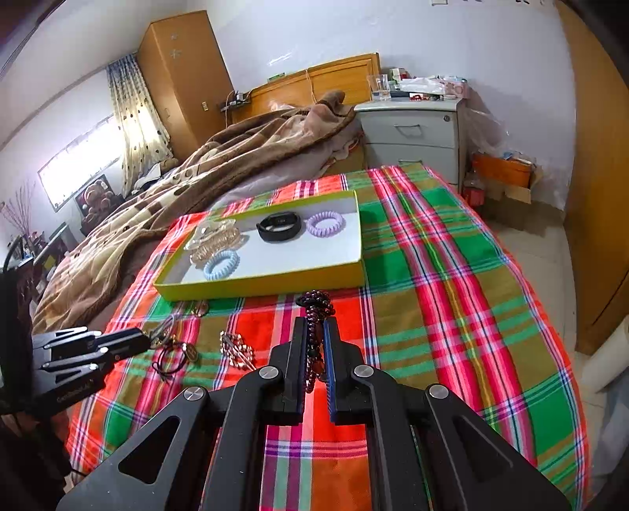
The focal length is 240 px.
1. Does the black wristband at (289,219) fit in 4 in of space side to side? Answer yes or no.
Yes.
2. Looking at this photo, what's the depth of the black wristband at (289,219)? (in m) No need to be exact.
0.35
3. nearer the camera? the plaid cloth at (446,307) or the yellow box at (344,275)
plaid cloth
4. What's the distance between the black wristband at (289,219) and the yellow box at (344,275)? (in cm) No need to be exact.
16
